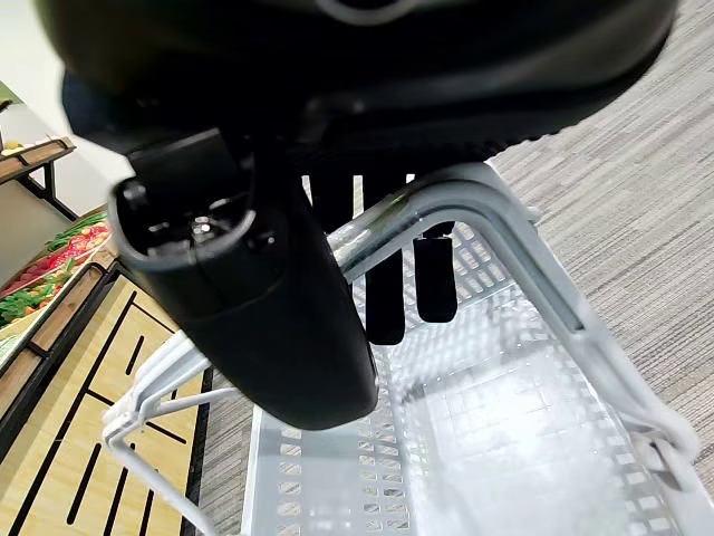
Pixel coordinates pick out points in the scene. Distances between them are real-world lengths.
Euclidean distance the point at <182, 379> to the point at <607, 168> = 131.6 cm
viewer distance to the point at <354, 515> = 28.9 cm
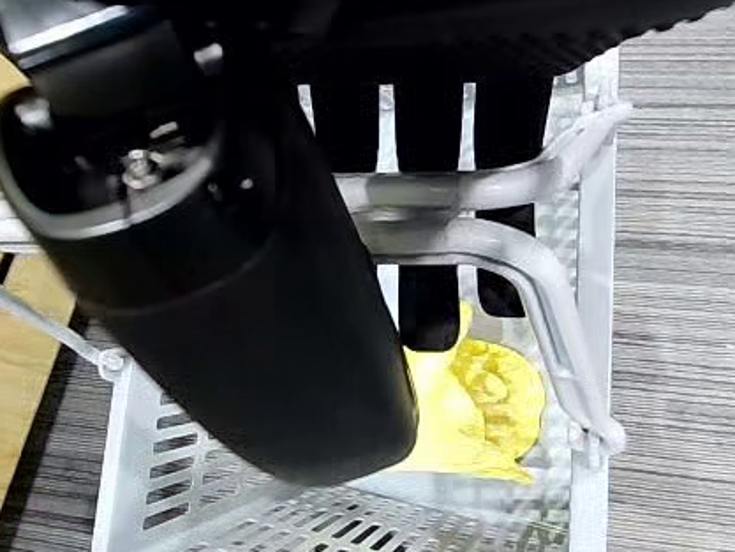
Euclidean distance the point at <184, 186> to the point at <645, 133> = 75.9 cm
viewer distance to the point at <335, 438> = 9.2 cm
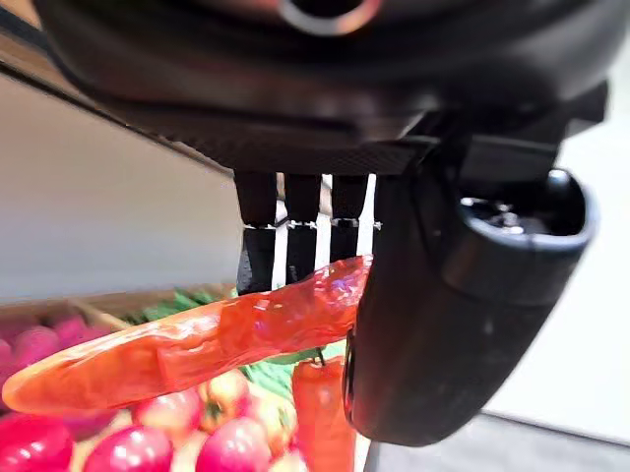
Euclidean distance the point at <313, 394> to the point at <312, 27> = 16.7 cm
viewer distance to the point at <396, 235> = 6.4 cm
